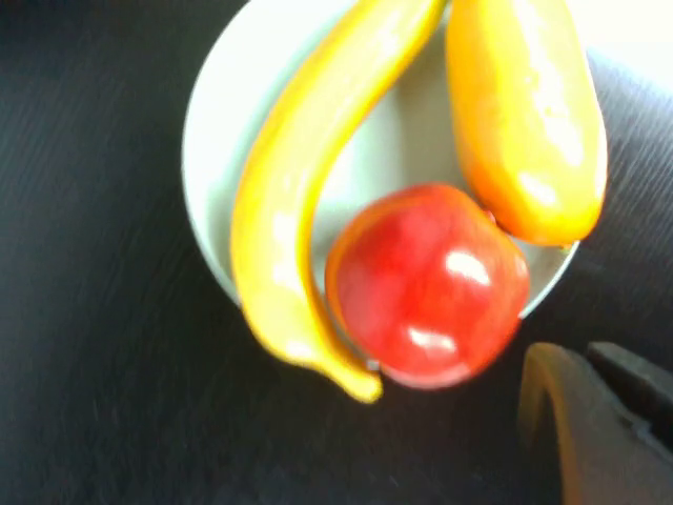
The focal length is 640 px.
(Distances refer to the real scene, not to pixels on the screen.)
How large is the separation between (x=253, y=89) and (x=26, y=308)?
15.4 centimetres

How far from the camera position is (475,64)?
0.24 meters

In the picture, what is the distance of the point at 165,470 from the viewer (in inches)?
12.66

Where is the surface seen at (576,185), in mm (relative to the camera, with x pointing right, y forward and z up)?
(91, 241, 30)

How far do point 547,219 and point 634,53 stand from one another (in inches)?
3.87

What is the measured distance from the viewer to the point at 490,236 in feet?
0.78

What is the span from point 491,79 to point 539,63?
0.058 feet

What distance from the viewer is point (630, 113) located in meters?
0.29

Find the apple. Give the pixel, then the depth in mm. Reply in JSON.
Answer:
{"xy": [426, 285], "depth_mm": 234}

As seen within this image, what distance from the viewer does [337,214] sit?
298 mm

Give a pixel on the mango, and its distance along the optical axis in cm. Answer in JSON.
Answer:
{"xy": [526, 117], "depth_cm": 23.6}

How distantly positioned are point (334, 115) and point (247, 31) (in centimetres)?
5.7

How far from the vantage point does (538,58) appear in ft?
0.77

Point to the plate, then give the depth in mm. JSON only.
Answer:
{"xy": [211, 117], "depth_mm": 289}

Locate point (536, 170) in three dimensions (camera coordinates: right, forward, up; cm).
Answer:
(7.6, 23.9, 3.6)

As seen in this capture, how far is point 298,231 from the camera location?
275mm

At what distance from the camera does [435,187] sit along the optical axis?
9.91 inches

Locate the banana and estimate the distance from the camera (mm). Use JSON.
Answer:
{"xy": [289, 210], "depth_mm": 274}
